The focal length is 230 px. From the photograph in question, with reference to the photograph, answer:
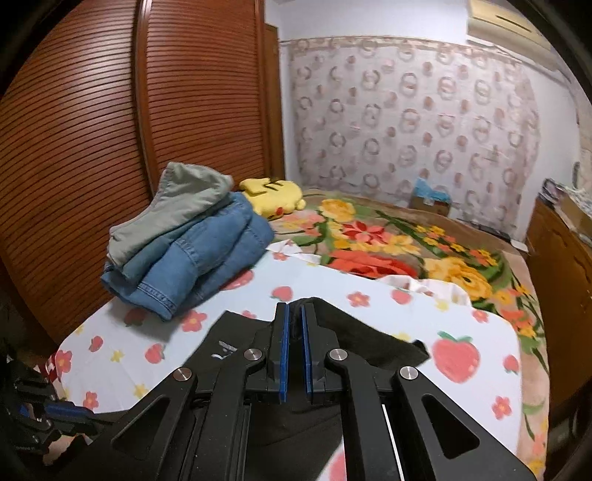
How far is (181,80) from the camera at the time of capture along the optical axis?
0.578m

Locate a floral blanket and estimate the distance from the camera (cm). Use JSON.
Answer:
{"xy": [407, 241], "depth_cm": 93.1}

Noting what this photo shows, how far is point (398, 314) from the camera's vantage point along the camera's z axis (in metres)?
0.288

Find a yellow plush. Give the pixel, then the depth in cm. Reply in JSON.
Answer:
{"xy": [274, 194], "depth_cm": 104.2}

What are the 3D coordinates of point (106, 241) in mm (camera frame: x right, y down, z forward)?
(-540, -53, 540)

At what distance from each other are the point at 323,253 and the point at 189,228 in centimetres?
57.8

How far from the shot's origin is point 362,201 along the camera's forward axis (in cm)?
127.0

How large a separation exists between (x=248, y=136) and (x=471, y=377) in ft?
3.816

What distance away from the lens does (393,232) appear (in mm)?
991

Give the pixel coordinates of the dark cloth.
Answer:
(355,333)

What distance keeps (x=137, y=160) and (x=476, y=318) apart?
0.883m

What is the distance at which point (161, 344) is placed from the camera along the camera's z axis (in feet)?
0.888

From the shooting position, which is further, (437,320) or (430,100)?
(430,100)

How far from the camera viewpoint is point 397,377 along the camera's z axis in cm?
7.0

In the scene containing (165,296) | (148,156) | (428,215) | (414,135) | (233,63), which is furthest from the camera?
(414,135)

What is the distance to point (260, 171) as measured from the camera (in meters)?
1.154

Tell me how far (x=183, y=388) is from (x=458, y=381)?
0.913 ft

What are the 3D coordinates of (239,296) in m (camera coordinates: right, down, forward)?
(-0.073, 0.056, 0.342)

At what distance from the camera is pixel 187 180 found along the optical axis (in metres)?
0.329

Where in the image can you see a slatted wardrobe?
[111,111]

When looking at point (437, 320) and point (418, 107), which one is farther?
point (418, 107)
